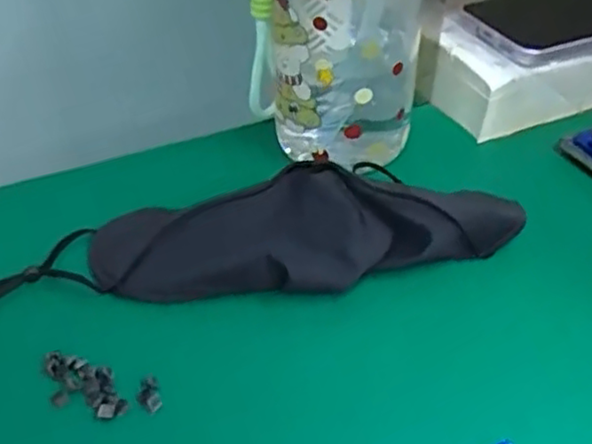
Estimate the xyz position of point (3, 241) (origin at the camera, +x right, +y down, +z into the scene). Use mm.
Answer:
(-152, 10, 346)

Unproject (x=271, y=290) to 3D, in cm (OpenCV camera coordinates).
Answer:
(-1.2, 3.3, 32.9)

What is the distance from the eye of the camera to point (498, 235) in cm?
34.5

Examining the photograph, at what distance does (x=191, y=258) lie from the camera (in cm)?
32.8

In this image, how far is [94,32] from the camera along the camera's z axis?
0.504 m

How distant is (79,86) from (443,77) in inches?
12.23

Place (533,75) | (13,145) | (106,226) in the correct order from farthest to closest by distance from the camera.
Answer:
(13,145) → (533,75) → (106,226)

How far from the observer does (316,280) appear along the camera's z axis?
321 millimetres

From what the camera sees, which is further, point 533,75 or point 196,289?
point 533,75

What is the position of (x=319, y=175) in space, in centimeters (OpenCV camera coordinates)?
(1.2, -2.4, 35.3)

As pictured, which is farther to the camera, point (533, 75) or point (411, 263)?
point (533, 75)

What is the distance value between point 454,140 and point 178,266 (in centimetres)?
20.0

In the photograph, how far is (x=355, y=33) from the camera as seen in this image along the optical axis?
0.385 metres

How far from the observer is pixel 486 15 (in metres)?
0.476

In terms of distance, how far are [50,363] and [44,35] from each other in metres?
0.277

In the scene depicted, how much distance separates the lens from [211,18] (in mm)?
601

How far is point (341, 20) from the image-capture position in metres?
0.374

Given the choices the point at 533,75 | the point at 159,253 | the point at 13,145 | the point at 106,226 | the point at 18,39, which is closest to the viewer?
the point at 159,253

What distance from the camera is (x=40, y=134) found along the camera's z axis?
24.78 inches

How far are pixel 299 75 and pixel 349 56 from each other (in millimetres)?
40

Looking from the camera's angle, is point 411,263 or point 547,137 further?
point 547,137

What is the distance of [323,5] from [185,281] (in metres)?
0.161

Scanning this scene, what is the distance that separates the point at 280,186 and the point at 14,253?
140 mm
